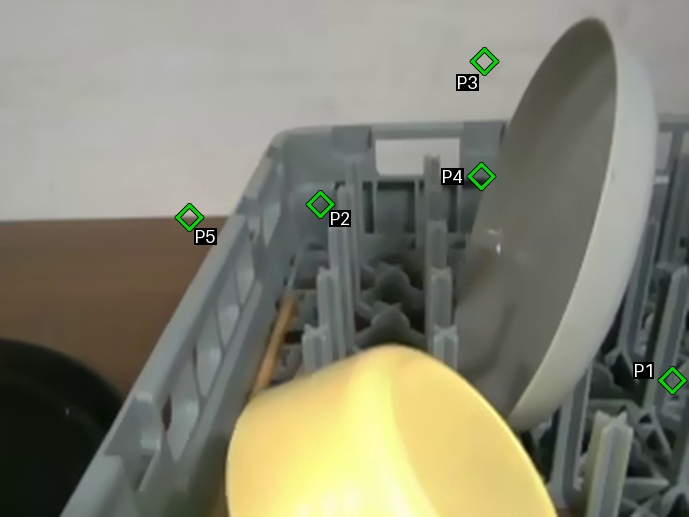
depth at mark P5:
65 centimetres
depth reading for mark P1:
35 centimetres
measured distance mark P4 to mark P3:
12 centimetres
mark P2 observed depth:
53 centimetres
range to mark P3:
58 centimetres
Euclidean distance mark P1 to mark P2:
28 centimetres
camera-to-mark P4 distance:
52 centimetres
